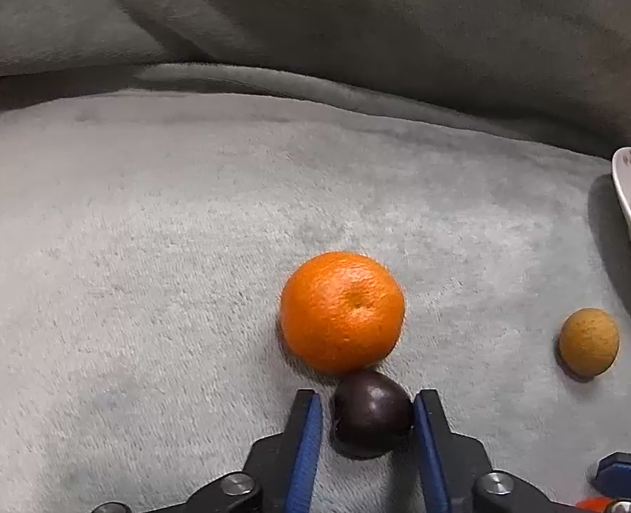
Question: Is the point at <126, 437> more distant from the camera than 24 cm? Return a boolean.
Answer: false

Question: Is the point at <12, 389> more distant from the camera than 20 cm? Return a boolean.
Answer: false

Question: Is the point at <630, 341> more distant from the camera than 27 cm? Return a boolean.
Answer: false

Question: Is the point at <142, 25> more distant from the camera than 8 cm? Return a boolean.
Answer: true

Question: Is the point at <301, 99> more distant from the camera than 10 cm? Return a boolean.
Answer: true

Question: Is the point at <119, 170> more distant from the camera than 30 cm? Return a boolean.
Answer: false

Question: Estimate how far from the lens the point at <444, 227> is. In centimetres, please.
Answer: roughly 17.9 cm

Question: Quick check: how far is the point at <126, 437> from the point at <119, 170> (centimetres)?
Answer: roughly 11.2 cm

